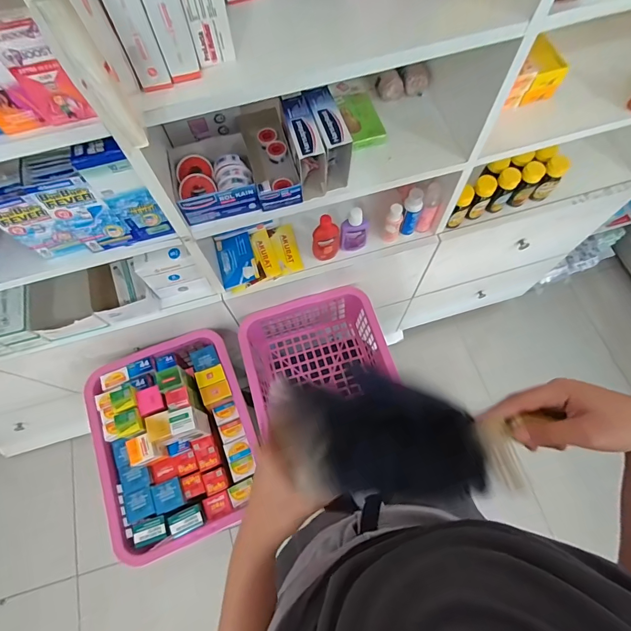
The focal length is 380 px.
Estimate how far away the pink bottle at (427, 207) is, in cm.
78.8
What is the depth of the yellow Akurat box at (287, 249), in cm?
82.8
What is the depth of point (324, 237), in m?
0.75
